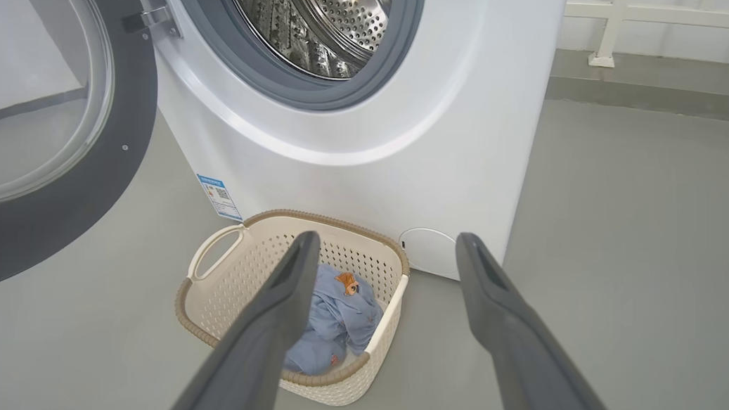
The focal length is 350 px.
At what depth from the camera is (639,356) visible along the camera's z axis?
441 millimetres

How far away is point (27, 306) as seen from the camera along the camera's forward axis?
626mm

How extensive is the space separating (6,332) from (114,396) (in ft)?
0.918

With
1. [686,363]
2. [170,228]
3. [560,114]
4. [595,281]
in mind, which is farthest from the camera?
[560,114]

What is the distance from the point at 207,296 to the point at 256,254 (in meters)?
0.093

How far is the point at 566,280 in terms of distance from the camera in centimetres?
53.3

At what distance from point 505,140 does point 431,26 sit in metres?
0.133

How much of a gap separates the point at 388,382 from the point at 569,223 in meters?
0.414

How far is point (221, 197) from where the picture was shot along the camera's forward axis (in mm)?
659

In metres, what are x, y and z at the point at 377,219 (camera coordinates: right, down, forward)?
(0.018, 0.022, 0.517)

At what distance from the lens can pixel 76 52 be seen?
0.374 meters

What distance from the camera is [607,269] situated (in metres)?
0.536

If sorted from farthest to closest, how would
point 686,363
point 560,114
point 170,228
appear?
point 560,114
point 170,228
point 686,363

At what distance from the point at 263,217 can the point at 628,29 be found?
110.0cm

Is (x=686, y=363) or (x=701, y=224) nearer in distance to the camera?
(x=686, y=363)

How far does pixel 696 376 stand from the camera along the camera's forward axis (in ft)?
1.352

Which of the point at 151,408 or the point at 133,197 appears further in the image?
the point at 133,197

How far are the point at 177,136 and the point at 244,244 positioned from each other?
228 mm

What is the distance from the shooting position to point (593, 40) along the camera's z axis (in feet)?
3.043

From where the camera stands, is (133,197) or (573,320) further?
(133,197)

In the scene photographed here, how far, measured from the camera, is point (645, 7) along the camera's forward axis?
78.3 cm

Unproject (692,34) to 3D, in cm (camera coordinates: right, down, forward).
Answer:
(89.2, -46.4, 86.4)

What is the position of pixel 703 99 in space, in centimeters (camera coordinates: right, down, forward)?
(83.7, -25.9, 79.5)
